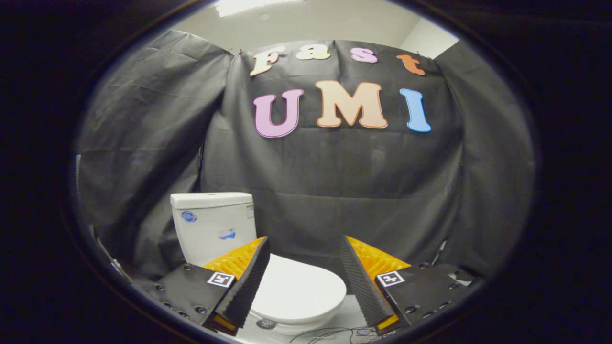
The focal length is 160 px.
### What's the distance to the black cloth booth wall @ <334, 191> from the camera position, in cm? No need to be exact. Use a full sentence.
The black cloth booth wall @ <334, 191> has a depth from the camera of 72 cm.

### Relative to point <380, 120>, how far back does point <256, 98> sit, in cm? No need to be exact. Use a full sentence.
The front-to-back separation from point <380, 120> back to point <256, 98> is 12 cm.

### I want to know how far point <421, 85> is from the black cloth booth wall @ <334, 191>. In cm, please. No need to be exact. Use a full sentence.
The direct distance between point <421, 85> and the black cloth booth wall @ <334, 191> works out to 91 cm.

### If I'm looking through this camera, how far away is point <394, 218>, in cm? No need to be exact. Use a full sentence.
Relative to the camera, point <394, 218> sits at a depth of 67 cm.

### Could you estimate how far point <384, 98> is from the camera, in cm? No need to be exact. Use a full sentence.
From where the picture was taken, point <384, 98> is about 63 cm away.

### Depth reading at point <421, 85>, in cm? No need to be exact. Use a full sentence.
Point <421, 85> lies at roughly 58 cm from the camera.

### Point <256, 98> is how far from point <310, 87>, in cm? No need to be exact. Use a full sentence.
The real-world distance between point <310, 87> and point <256, 98> is approximately 32 cm.

